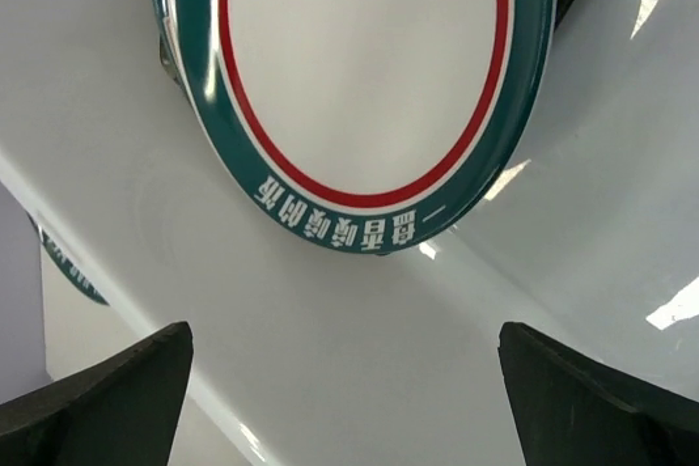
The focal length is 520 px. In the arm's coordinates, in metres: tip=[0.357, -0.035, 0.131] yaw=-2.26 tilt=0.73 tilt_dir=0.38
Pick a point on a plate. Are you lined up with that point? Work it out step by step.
Plate: at (359, 75)
Spot straight below the gripper: (527, 189)
Error right in the picture ≈ -0.057 m
Error up in the picture ≈ 0.054 m
Picture right, in the arm's axes = (cos(yaw), sin(yaw)) = (cos(-2.26), sin(-2.26)) = (-0.636, -0.772)
Picture up, in the arm's axes = (-sin(yaw), cos(yaw)) = (0.772, -0.636)
Move = error right × picture right + error up × picture up = -0.057 × (-0.636, -0.772) + 0.054 × (0.772, -0.636) = (0.078, 0.010) m
Goal = tip + move = (0.357, -0.035) + (0.078, 0.010) = (0.435, -0.025) m
Distance to move = √(0.078² + 0.010²) = 0.079 m
Lined up (within 0.02 m)? 0.079 ≥ 0.02, so no
